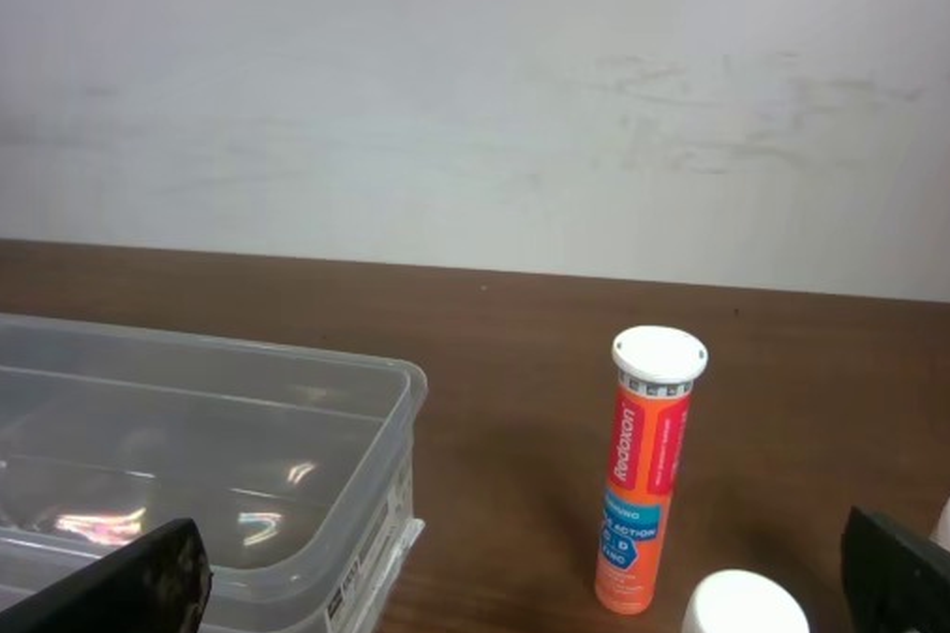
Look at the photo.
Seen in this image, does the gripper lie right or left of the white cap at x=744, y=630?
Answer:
left
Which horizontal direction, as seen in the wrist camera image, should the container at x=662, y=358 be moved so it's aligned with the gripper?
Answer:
left
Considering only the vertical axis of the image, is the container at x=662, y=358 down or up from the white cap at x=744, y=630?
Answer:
up
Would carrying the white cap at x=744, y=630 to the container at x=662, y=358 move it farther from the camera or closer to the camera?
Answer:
farther
